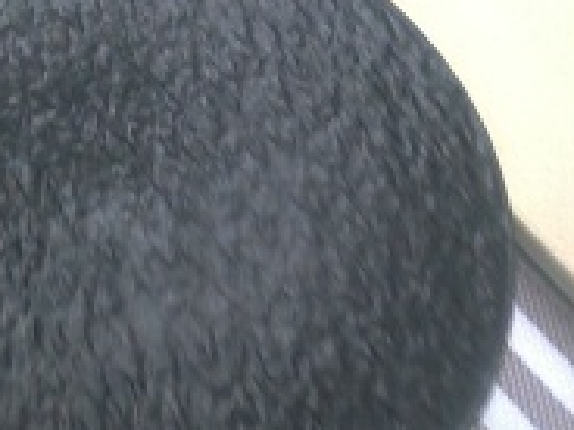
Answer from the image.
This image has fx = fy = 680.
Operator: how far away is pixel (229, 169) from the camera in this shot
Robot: ~193 millimeters.
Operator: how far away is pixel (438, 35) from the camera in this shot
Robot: ~246 millimeters.
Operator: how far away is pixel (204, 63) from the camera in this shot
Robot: ~207 millimeters.
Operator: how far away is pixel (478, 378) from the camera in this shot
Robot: ~161 millimeters.
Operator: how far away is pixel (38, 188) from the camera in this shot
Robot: ~179 millimeters.
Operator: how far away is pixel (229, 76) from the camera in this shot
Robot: ~207 millimeters.
